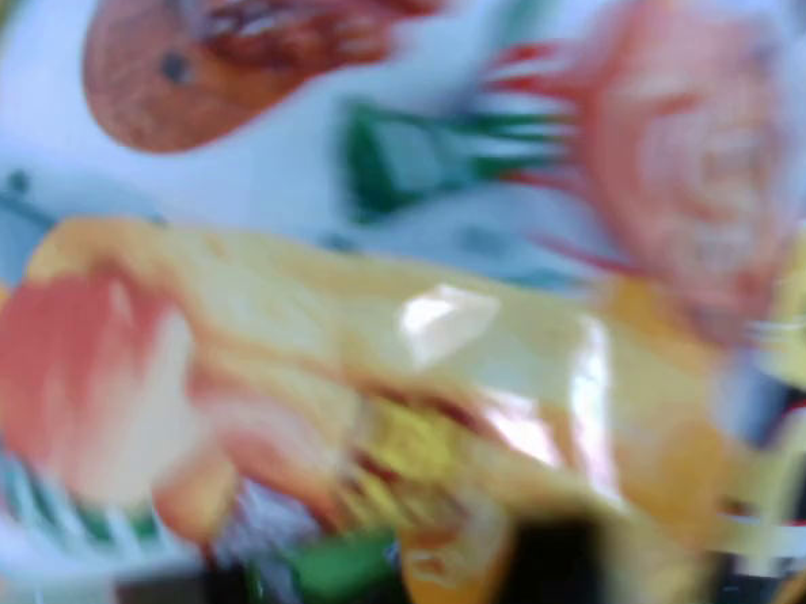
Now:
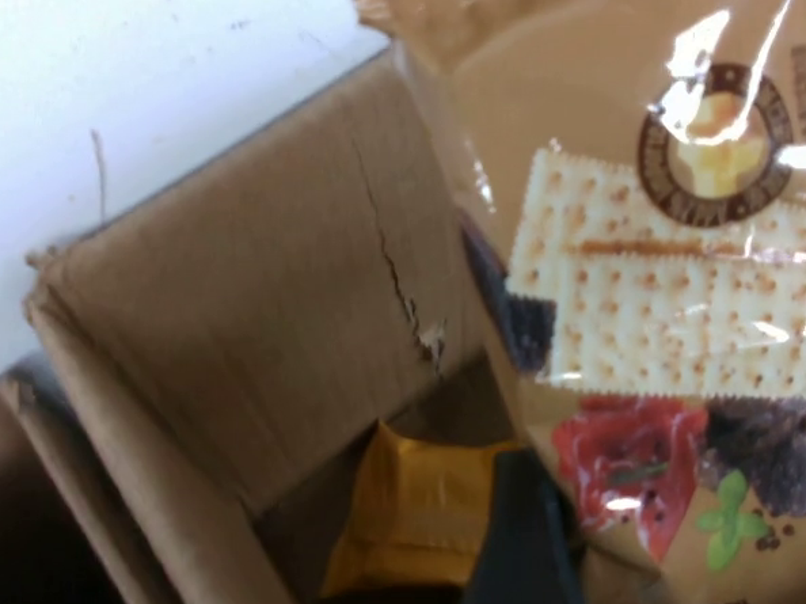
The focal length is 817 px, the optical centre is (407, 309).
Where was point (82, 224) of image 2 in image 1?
out of view
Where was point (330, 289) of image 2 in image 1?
out of view
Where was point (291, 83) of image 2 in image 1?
out of view
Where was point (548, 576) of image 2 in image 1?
on the gripper
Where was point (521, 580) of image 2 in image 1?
on the gripper
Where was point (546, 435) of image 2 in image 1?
moved
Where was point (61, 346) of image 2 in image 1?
out of view
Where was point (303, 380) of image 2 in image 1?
out of view
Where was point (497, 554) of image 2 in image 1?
on the gripper
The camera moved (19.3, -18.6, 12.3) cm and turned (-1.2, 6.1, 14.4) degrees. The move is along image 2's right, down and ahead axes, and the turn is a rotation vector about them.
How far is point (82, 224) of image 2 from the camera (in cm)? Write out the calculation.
In image 1: out of view, so can't triangulate
Depth by eye ≈ 19.9 cm
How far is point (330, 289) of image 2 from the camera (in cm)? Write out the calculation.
In image 1: out of view, so can't triangulate
Depth by eye ≈ 24.6 cm
